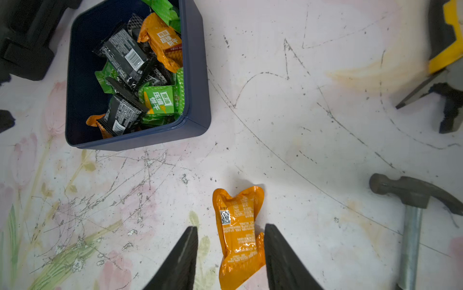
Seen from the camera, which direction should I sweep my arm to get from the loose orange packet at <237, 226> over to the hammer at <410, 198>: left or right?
right
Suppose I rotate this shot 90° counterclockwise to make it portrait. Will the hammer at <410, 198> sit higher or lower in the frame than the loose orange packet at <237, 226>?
higher
